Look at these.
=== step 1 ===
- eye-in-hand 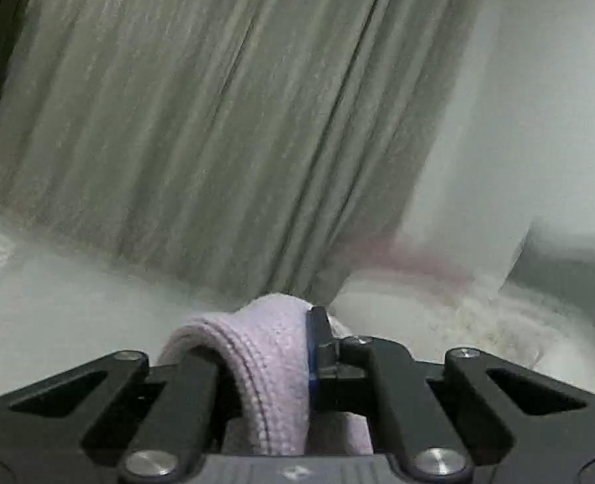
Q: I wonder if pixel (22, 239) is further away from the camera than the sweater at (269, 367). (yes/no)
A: Yes.
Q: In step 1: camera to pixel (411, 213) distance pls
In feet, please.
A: Its depth is about 8.8ft.
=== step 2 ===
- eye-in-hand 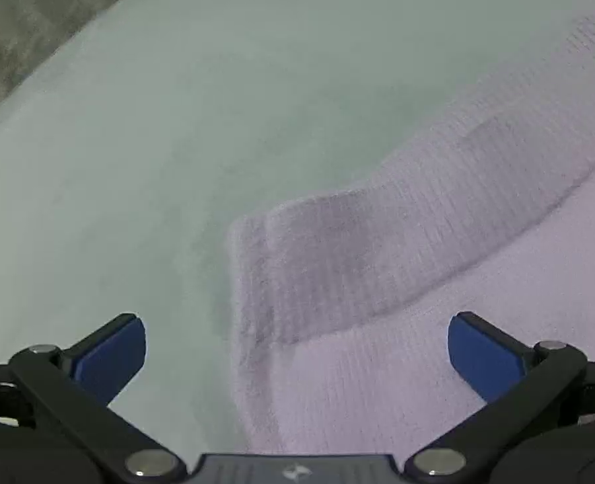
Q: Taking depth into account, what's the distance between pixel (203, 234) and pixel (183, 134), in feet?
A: That's roughly 0.3ft.
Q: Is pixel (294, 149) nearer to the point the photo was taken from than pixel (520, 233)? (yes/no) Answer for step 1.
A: No.
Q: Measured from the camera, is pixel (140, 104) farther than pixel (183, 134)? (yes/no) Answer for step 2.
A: Yes.
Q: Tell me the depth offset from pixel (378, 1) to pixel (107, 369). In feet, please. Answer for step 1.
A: Close to -7.4ft.
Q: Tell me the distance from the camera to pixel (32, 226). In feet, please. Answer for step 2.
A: I'd say 1.1ft.
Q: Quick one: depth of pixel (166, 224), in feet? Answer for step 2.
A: 0.8ft or so.
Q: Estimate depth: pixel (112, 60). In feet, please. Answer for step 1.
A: It's about 7.3ft away.
